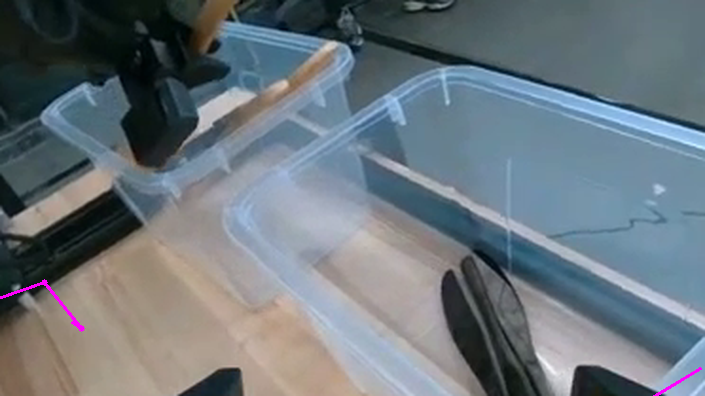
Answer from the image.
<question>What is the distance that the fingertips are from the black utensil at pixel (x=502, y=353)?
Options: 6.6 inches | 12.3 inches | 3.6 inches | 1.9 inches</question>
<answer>12.3 inches</answer>
